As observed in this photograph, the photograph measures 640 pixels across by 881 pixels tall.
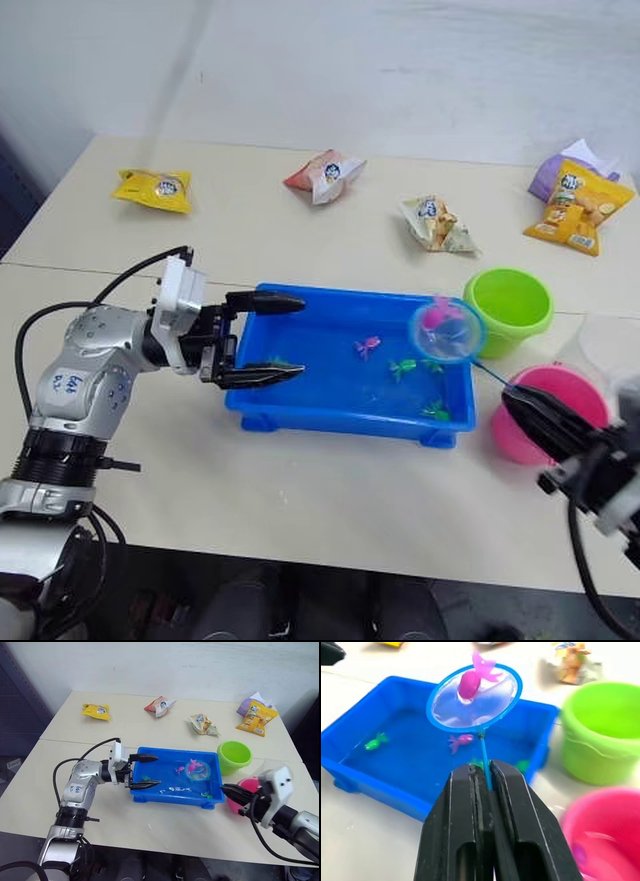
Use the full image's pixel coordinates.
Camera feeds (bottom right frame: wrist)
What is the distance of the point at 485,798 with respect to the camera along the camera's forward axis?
0.07 meters

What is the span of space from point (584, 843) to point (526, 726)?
157 millimetres

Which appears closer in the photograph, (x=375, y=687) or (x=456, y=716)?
(x=456, y=716)

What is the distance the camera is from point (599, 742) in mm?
225

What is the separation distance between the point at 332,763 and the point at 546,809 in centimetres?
28.1

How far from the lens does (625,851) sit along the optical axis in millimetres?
221

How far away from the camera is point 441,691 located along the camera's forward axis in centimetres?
18.7

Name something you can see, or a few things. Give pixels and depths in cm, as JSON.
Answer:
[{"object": "pink fish", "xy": [471, 680], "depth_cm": 17.4}]

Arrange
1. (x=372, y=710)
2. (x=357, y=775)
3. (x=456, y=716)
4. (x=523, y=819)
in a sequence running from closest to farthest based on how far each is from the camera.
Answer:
(x=523, y=819), (x=456, y=716), (x=357, y=775), (x=372, y=710)

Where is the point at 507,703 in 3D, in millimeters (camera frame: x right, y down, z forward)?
(19, -41, 164)

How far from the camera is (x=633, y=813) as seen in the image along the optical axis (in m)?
0.20

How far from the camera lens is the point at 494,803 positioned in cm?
7.0

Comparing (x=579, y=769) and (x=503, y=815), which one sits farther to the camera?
(x=579, y=769)

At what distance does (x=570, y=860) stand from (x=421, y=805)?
0.570ft

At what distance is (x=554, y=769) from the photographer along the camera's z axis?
0.30 meters

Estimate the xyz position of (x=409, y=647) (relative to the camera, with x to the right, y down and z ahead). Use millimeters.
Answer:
(-193, -315, 612)

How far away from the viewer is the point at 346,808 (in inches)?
11.95

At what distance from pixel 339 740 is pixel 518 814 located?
1.100ft
